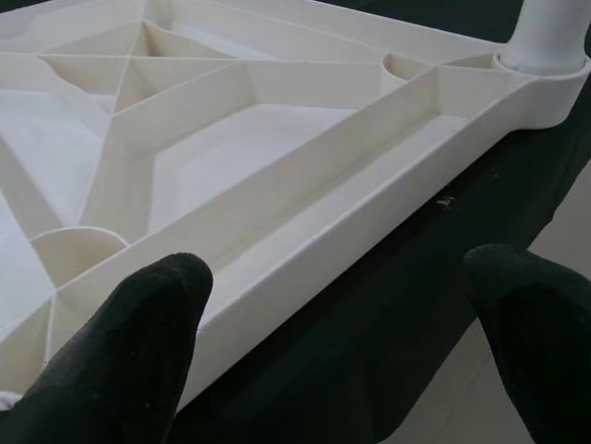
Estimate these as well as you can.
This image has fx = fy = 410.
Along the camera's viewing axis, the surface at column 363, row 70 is 274 mm out.
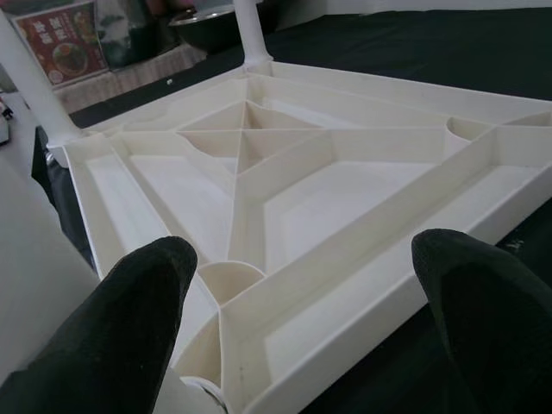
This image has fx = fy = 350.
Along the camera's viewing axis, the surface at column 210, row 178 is 345 mm out.
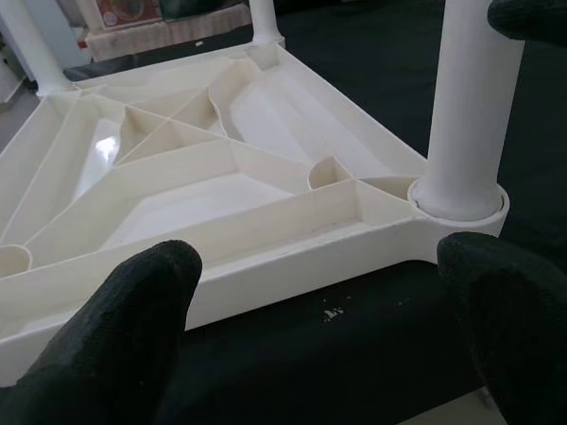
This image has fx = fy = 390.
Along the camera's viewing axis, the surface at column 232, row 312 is 207 mm out.
